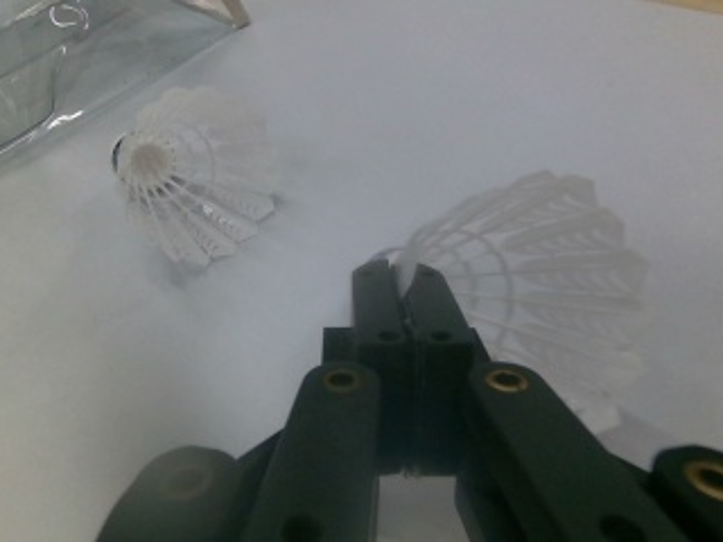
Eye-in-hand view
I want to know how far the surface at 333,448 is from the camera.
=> 5.9 cm.
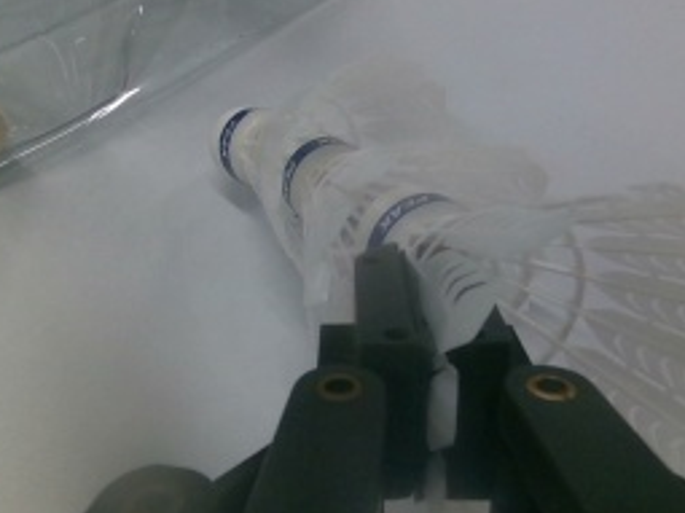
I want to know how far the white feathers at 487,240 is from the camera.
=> 12.8 cm.
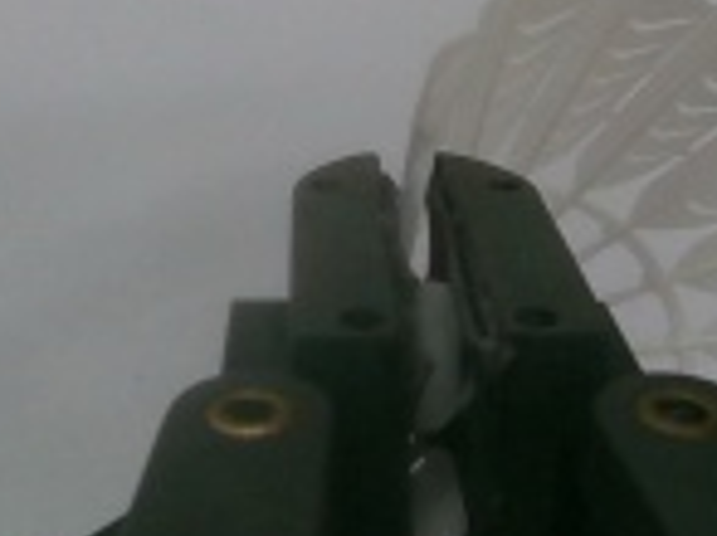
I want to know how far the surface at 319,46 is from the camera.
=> 21.8 cm.
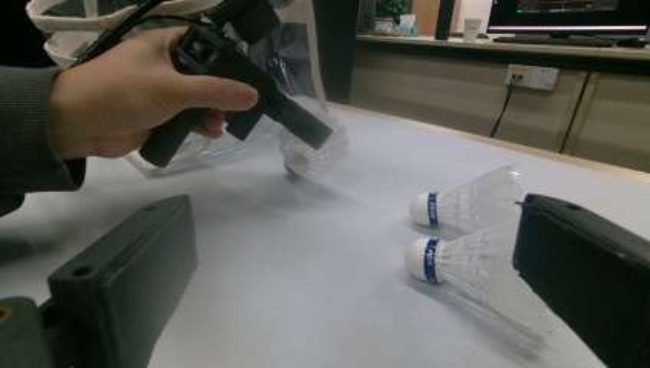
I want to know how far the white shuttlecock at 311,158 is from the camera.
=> 31.4 cm.
